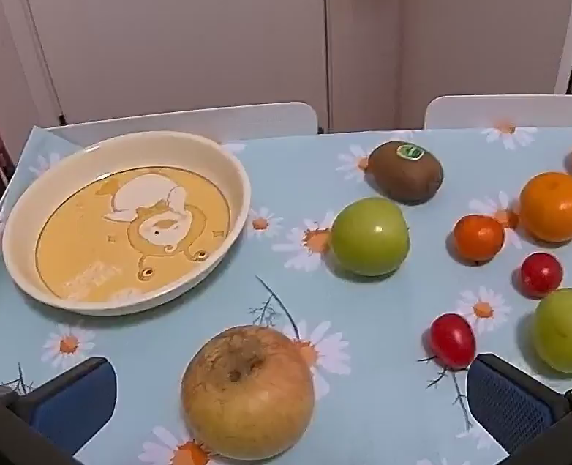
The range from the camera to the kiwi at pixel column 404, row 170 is 425 mm.
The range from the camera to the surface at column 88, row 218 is 444 mm.
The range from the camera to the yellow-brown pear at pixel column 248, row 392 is 262 mm.
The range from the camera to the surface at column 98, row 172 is 478 mm.
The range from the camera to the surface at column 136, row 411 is 322 mm.
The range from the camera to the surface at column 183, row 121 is 497 mm.
